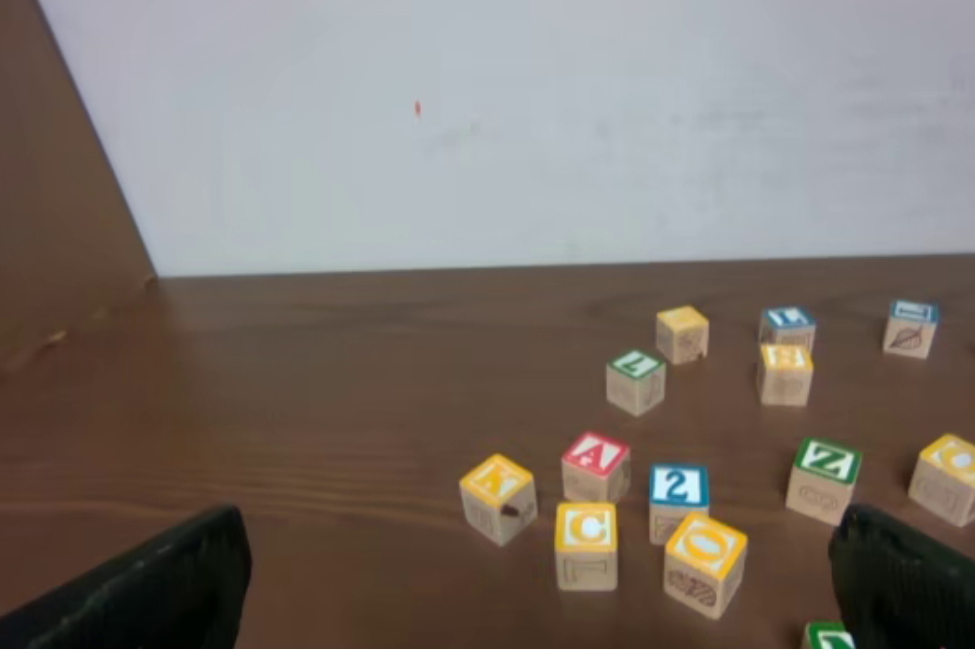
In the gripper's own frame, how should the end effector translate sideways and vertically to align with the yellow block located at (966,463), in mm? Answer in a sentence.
Move the gripper 225 mm to the right and 129 mm down.

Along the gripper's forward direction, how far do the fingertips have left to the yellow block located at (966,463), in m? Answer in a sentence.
Depth-wise, along the approach, the yellow block located at (966,463) lies in front of the fingers by 0.177 m.

